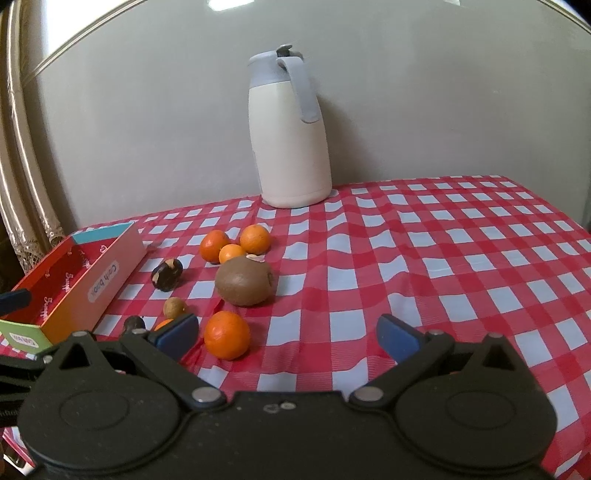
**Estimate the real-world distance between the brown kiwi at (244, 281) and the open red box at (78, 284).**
~198 mm

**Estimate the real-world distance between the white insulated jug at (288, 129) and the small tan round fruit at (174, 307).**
~302 mm

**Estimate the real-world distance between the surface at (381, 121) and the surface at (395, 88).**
~81 mm

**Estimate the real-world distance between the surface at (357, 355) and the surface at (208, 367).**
~118 mm

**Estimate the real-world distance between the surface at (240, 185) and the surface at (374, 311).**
~449 mm

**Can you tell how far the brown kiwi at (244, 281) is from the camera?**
~249 mm

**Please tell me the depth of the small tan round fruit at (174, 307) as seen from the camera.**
~246 mm

